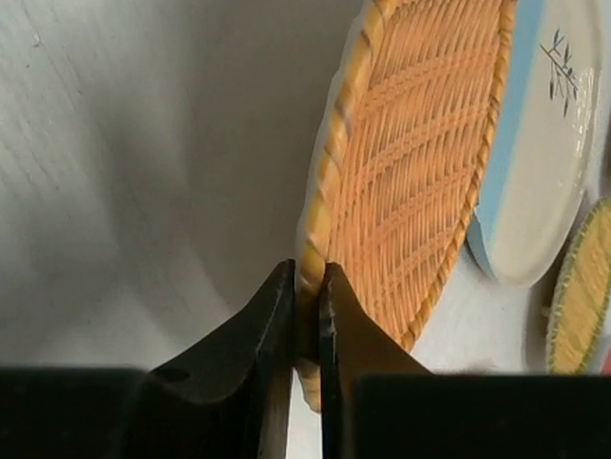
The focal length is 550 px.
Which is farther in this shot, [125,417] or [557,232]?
[557,232]

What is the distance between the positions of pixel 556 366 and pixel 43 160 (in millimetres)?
455

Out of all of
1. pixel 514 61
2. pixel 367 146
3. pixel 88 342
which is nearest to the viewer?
pixel 88 342

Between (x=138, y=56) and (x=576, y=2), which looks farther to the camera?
(x=576, y=2)

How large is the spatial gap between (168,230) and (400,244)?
8.8cm

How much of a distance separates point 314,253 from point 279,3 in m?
0.094

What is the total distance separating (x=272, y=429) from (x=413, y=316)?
0.482 feet

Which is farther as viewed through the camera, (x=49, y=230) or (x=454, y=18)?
(x=454, y=18)

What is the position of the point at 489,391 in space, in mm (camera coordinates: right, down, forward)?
(11, 10, 33)

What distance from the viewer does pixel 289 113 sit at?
0.185 m

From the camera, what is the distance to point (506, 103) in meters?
0.295

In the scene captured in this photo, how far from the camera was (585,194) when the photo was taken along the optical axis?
0.479 meters

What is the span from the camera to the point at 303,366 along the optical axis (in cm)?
13.2

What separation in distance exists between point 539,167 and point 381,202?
21.6 centimetres

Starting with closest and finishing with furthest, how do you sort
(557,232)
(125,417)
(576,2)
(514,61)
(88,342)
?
(125,417) → (88,342) → (514,61) → (576,2) → (557,232)

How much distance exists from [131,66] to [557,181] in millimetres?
337

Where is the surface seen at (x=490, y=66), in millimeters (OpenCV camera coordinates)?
(77, -67, 219)

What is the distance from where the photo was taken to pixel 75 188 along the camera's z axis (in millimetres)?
137

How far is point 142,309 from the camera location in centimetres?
15.9

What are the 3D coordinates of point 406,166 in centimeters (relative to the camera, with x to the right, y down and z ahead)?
(3.7, -2.3, 19.6)

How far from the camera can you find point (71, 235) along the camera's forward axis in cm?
13.9

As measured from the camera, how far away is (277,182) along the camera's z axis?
188mm

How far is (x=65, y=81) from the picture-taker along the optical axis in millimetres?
130
